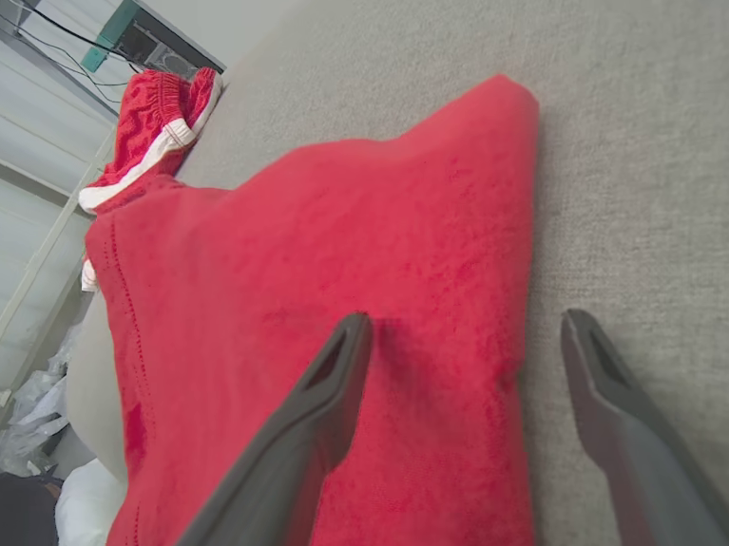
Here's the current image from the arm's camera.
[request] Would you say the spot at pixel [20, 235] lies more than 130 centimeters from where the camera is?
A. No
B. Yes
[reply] B
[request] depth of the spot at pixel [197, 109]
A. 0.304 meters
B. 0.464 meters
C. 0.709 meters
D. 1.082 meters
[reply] B
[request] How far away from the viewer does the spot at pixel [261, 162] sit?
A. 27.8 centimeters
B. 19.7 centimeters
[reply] A
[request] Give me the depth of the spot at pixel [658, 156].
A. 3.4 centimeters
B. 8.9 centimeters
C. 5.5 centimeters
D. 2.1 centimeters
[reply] B
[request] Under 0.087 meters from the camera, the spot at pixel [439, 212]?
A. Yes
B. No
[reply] B
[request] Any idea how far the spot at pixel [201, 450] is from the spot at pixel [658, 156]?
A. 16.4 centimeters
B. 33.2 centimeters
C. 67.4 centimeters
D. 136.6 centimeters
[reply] A
